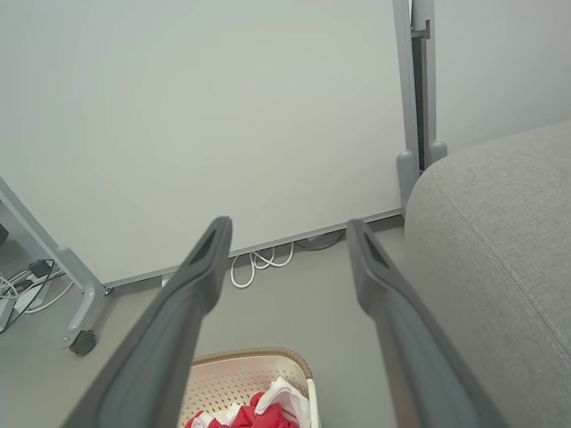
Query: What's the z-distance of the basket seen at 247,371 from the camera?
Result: 48.8 centimetres.
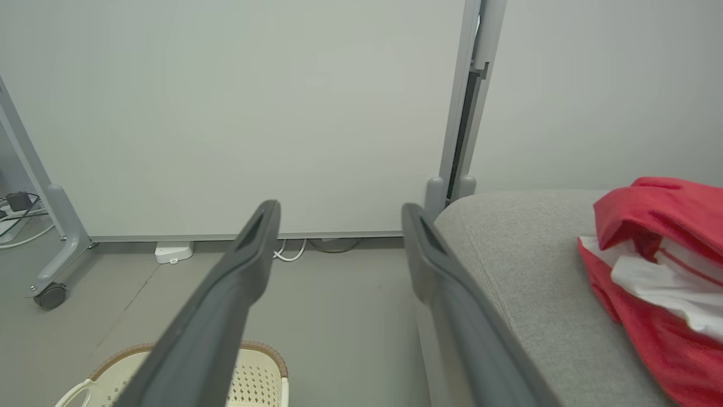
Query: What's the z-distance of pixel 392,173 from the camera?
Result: 73.1 centimetres.
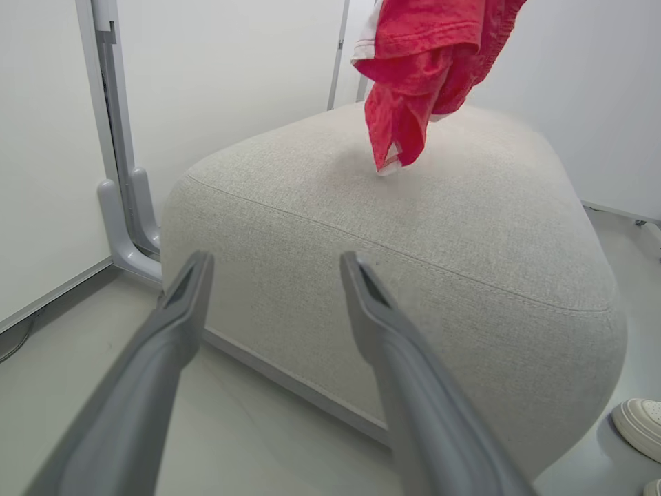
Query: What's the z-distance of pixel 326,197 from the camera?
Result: 38.4 centimetres.
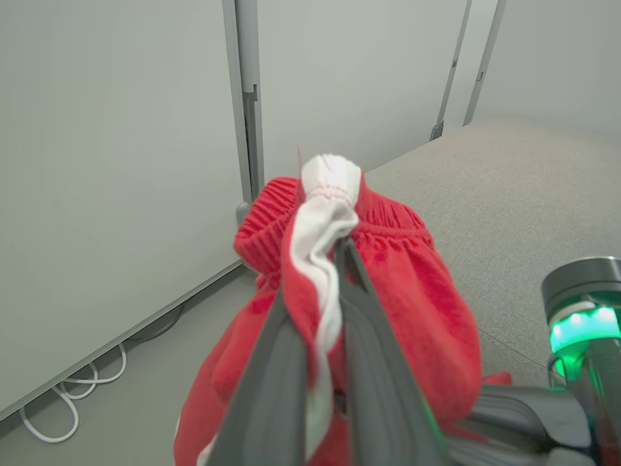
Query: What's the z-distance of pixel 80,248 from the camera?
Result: 53.2 centimetres.
